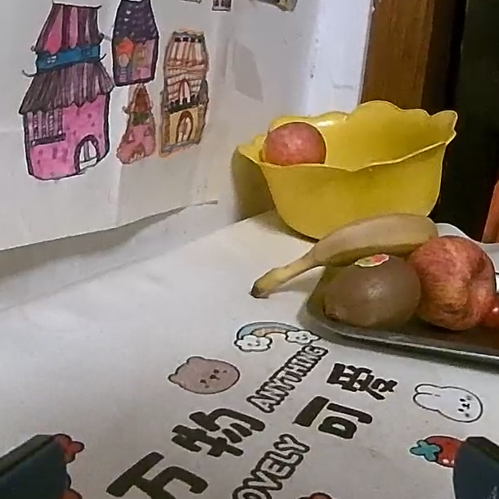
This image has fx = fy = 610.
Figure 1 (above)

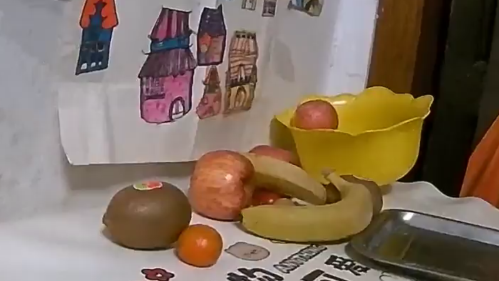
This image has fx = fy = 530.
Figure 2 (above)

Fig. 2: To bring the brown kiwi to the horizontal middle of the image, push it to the right.
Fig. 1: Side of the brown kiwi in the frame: right.
